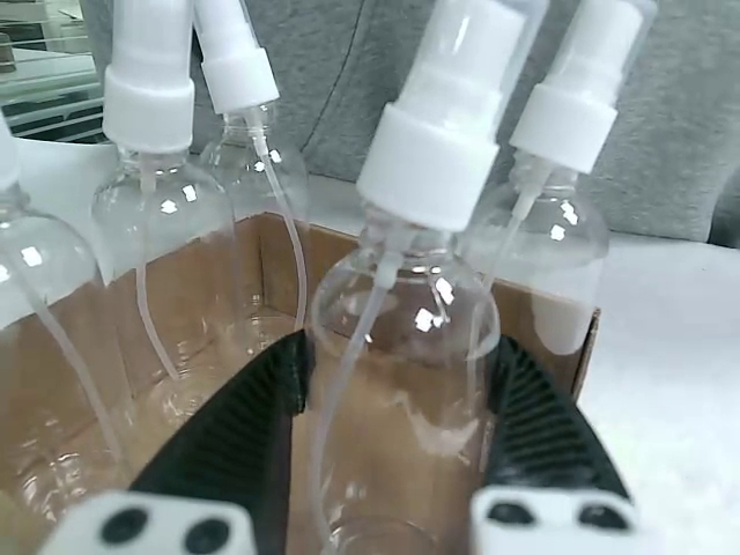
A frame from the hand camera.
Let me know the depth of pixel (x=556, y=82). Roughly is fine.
I'd say 0.13 m.
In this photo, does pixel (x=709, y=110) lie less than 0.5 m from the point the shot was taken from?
Yep
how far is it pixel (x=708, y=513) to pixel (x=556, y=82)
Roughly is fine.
approx 0.15 m
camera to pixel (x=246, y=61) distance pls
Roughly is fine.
The camera is 0.17 m from pixel (x=246, y=61).
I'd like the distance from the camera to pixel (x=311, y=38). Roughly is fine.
Roughly 0.27 m from the viewpoint.
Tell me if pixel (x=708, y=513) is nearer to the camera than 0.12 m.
Nope
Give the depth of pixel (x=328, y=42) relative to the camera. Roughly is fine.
That's 0.27 m.
